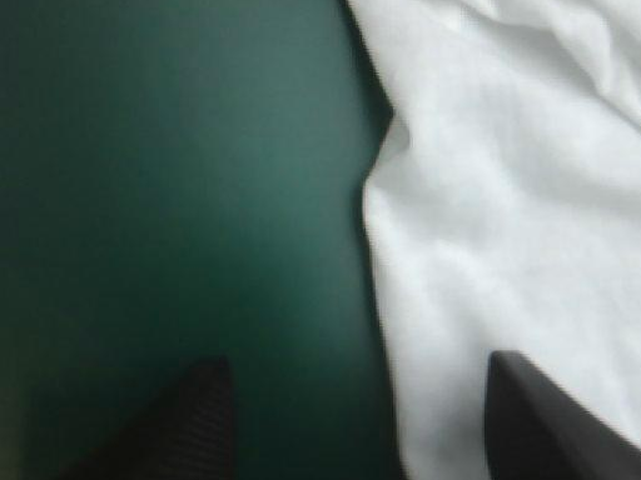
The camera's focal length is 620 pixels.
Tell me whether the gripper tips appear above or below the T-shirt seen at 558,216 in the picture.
Below.
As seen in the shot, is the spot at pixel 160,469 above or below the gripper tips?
Below.
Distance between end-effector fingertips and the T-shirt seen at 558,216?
~2.5 inches.
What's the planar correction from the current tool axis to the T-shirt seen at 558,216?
Right: 1.8 inches; up: 1.0 inches.
